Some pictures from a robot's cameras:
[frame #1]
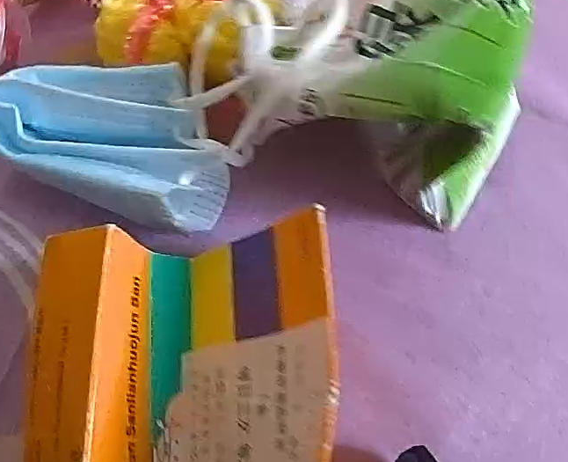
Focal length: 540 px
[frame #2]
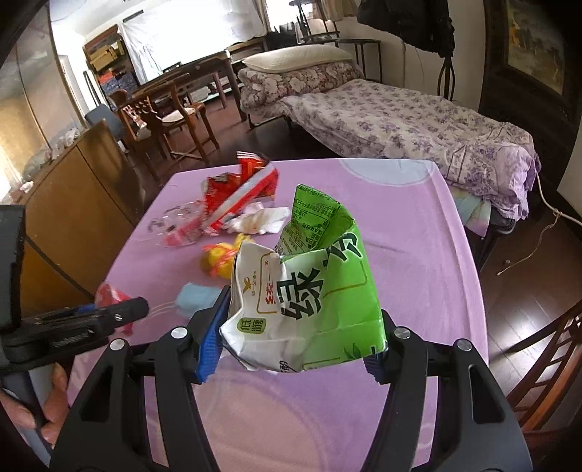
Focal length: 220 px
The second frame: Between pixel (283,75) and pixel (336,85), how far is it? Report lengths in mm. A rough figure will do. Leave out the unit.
364
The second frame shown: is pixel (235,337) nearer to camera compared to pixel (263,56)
yep
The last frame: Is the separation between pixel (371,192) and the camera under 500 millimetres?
yep
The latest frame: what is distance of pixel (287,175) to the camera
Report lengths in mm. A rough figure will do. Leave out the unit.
319
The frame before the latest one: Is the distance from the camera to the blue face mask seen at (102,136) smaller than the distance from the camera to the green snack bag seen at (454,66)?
nope
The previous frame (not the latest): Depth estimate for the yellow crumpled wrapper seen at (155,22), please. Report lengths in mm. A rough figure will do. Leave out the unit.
138
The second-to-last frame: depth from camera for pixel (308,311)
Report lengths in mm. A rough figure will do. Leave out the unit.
106
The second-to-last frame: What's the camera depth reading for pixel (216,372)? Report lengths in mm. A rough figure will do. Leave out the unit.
111
